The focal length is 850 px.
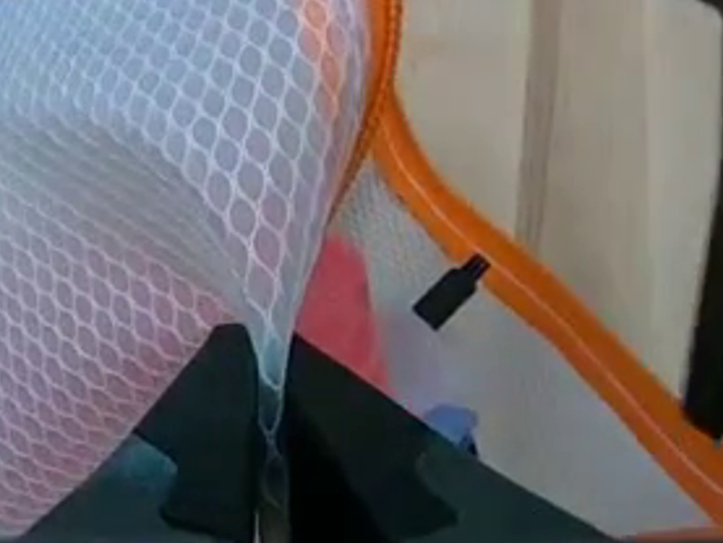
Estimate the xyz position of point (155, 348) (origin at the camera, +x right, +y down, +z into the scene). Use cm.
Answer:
(-2.9, 1.1, 11.9)

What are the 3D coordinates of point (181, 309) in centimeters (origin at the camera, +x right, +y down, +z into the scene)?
(-2.5, 0.5, 11.6)

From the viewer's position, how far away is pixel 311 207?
110mm

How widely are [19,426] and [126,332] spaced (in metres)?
0.026

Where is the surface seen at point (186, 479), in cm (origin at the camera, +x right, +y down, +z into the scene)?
(-1.4, 1.6, 6.6)

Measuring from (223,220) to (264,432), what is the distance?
3.2 centimetres

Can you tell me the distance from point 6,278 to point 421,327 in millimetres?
174

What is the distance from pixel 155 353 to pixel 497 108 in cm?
24.0

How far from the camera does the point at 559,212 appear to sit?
0.314 meters

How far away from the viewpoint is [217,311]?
0.365ft

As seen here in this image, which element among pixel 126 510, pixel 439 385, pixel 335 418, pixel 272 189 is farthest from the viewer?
pixel 439 385

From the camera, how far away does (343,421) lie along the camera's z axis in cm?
8.0

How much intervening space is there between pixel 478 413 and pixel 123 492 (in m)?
0.219

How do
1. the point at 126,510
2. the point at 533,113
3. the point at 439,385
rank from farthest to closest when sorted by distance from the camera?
1. the point at 533,113
2. the point at 439,385
3. the point at 126,510

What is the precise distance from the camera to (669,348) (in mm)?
295

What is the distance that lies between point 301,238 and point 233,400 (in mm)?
31

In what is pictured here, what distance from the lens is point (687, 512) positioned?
269 mm

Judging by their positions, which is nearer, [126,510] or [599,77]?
[126,510]

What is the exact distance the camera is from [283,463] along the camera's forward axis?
9.0 cm

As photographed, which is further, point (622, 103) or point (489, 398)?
point (622, 103)

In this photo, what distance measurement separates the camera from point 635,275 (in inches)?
12.06

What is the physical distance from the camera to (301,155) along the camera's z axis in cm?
11.2
